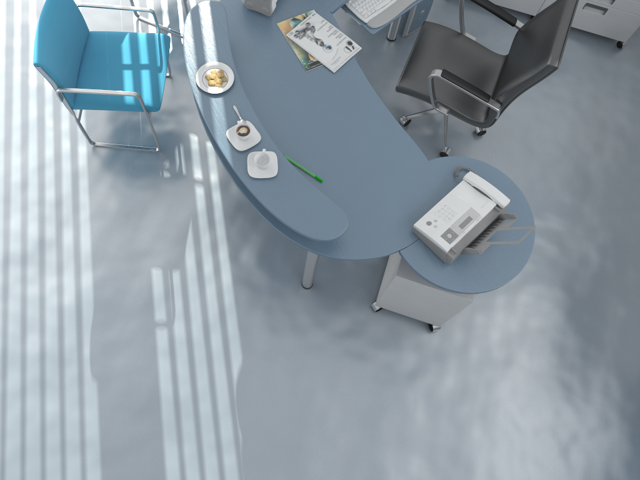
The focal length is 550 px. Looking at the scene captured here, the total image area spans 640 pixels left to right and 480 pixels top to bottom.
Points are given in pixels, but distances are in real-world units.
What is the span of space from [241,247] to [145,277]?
1.73 feet

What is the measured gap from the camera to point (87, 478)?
8.42 ft

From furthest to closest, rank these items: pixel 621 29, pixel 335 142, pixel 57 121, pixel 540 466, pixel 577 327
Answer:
1. pixel 621 29
2. pixel 57 121
3. pixel 577 327
4. pixel 540 466
5. pixel 335 142

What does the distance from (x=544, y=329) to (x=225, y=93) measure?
6.73ft

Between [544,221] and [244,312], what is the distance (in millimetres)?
1796

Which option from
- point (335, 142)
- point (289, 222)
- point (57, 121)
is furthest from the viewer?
point (57, 121)

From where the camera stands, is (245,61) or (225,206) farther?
(225,206)

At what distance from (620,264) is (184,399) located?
250 cm

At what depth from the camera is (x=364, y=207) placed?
2.32m

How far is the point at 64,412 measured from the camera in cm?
266

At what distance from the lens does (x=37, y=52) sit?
2.53m

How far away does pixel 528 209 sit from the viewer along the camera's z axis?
2.38m

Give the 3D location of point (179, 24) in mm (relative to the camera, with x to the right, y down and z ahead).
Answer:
(-887, -1366, 3505)

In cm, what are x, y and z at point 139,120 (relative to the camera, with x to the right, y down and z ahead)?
(-106, -70, 324)

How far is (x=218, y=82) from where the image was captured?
90.6 inches

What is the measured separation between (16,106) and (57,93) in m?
0.74

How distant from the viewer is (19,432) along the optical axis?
8.57ft

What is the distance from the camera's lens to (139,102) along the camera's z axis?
2819 mm

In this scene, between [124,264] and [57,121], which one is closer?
[124,264]

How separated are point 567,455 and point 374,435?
97 cm

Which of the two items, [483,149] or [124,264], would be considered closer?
[124,264]

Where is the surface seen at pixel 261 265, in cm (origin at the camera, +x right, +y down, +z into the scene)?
(-32, 14, 299)

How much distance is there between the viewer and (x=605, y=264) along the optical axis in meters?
3.15
